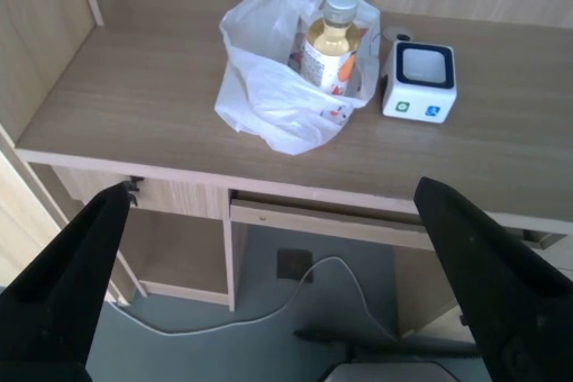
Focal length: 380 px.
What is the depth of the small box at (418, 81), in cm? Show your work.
Real size: about 11.9 cm
Opposite edges: (414, 120), (423, 44)
Size in pixels = sqrt((423 - 414)^2 + (120 - 44)^2) = 77 px
Distance = focal length * real size / size in pixels = 380 * 11.9 / 77 = 58.7 cm
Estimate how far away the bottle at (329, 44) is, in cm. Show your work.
Real size: about 6.4 cm
Opposite edges: (305, 41), (356, 49)
Size in pixels = sqrt((356 - 305)^2 + (49 - 41)^2) = 52 px
Distance = focal length * real size / size in pixels = 380 * 6.4 / 52 = 46.8 cm
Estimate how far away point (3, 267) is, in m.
0.939
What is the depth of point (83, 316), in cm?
9.8
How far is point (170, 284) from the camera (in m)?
1.028
